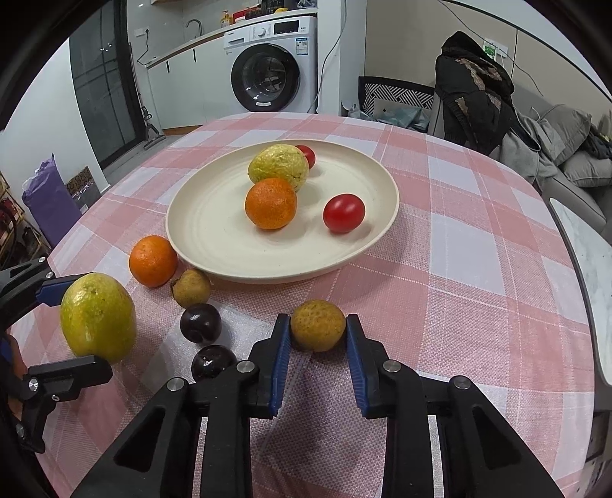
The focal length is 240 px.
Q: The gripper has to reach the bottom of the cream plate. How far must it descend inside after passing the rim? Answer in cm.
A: 2
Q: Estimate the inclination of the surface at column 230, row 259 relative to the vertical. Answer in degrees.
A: 82
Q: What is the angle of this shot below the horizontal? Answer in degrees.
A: 47
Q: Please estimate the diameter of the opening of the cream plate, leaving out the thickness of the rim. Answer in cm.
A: 19
